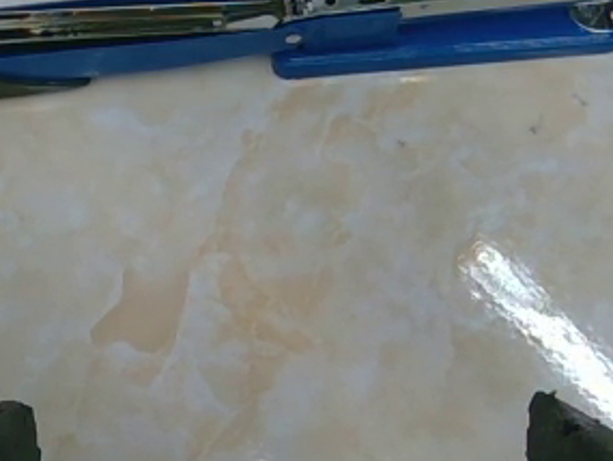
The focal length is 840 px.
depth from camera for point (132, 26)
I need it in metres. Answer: Roughly 0.314 m.
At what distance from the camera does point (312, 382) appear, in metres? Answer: Roughly 0.304 m.
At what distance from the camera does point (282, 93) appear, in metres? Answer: Roughly 0.339 m.
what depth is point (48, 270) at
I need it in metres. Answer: Roughly 0.310 m.
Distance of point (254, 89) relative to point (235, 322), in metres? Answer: Roughly 0.094 m.
